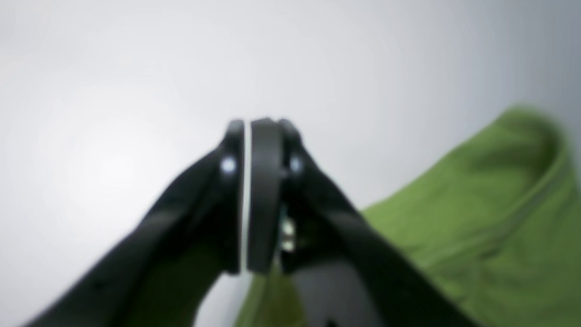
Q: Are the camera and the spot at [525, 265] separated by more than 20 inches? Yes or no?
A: no
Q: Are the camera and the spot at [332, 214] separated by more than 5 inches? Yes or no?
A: no
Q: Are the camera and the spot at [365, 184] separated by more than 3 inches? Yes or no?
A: yes
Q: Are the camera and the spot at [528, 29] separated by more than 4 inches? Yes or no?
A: yes
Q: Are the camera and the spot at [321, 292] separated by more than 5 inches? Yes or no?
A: no
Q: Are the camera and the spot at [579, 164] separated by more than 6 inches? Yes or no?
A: yes
